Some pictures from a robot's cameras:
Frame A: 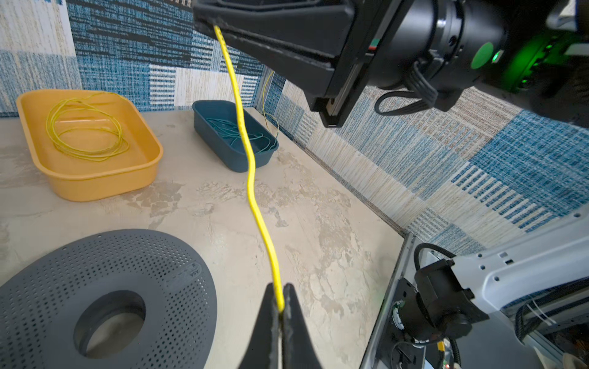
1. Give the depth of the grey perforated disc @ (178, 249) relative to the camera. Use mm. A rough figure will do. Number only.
275
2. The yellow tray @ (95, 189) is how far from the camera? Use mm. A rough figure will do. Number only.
324
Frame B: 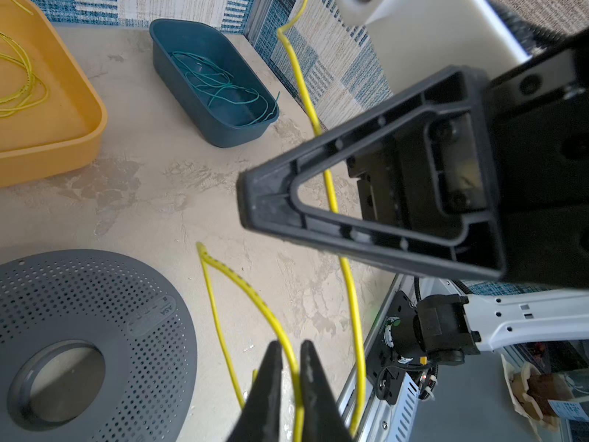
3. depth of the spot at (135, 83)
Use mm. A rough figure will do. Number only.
424
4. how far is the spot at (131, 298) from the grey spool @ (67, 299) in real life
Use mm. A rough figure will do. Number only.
47
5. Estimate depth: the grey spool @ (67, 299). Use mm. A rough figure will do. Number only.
213
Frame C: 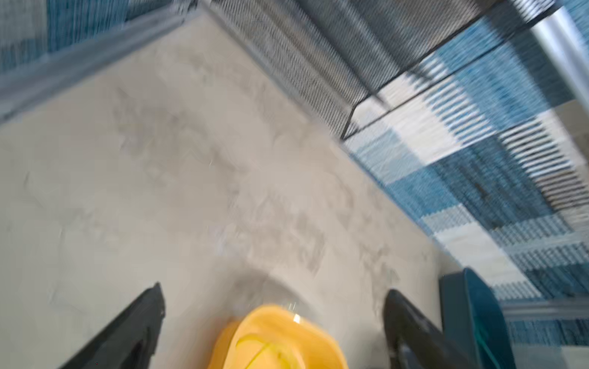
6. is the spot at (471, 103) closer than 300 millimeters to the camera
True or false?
false
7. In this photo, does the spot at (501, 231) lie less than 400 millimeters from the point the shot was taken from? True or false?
false
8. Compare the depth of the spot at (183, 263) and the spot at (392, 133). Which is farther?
spot at (392, 133)
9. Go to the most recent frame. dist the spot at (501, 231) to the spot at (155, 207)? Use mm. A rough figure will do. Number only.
812
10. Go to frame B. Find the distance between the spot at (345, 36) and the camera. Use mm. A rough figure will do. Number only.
585
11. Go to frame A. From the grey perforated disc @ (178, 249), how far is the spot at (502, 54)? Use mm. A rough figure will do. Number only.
361
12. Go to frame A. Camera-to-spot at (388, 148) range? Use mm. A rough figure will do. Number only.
630
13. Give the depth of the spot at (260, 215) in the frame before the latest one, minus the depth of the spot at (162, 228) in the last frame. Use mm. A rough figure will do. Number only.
-232
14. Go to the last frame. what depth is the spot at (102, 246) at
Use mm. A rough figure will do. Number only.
256
